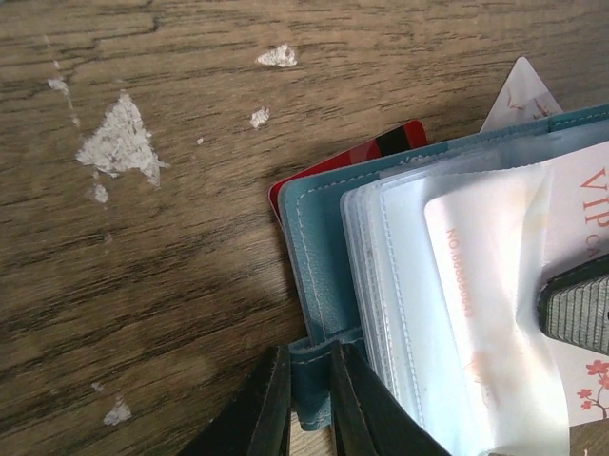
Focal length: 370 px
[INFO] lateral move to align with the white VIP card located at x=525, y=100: 8cm to the right
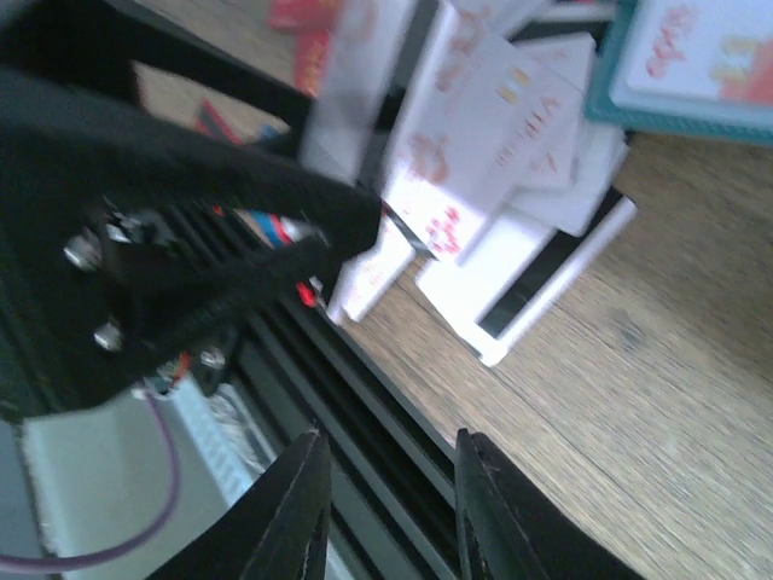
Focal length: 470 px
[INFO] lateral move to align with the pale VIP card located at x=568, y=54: 6cm to the right
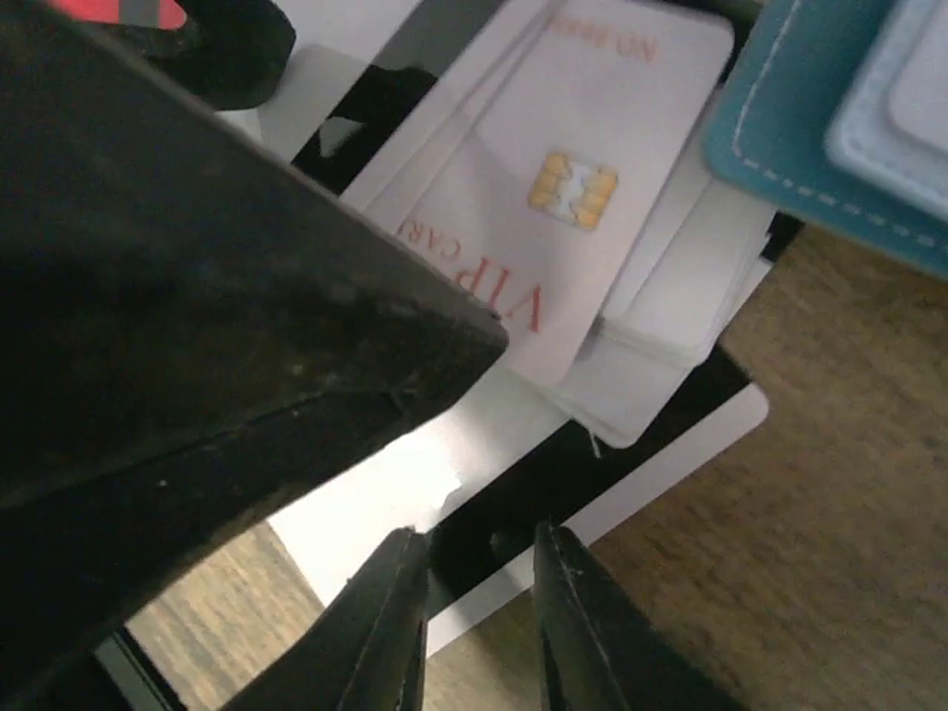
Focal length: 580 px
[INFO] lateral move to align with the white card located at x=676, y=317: 3cm to the right
